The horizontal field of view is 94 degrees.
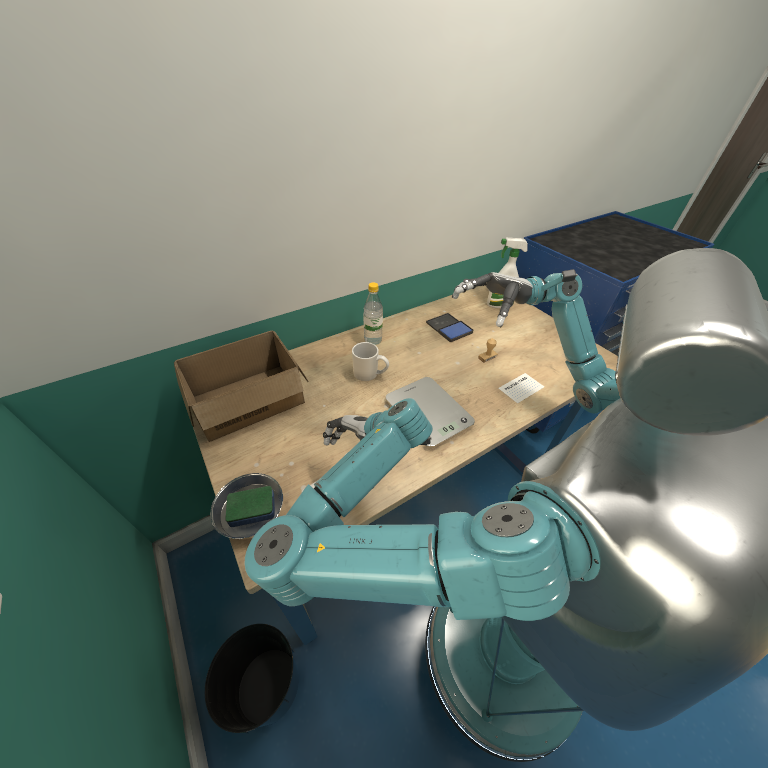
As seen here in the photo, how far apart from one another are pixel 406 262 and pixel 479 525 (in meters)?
1.04

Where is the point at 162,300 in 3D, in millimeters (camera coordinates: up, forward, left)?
(211, 897, 560)

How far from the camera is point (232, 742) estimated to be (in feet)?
3.59

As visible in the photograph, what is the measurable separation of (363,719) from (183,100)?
172.4cm

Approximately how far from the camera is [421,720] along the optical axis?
114.1cm

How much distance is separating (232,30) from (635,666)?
1.16m

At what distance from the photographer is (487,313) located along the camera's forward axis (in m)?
1.40

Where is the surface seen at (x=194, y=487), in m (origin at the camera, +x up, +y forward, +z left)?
(-0.396, 1.359, 0.726)

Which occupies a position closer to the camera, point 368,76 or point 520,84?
point 368,76

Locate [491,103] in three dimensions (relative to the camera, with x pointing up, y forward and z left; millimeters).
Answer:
(839, 1062, -322)

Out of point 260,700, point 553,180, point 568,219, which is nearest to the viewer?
point 260,700

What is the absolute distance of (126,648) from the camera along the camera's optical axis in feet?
3.03

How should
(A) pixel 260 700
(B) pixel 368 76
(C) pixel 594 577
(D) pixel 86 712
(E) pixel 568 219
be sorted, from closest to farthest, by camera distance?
(C) pixel 594 577 → (D) pixel 86 712 → (B) pixel 368 76 → (A) pixel 260 700 → (E) pixel 568 219

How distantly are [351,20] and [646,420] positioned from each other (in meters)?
0.97

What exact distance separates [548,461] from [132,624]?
121.3 centimetres

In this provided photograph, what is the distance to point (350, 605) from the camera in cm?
136.7

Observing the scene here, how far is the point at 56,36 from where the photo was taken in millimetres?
573

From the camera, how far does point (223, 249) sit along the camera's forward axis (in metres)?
0.90

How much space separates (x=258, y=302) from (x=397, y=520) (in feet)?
3.66

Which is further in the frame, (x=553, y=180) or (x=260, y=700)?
(x=553, y=180)

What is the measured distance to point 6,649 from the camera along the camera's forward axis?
0.58m

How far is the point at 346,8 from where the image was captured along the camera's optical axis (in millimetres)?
748

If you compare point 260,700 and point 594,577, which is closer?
point 594,577
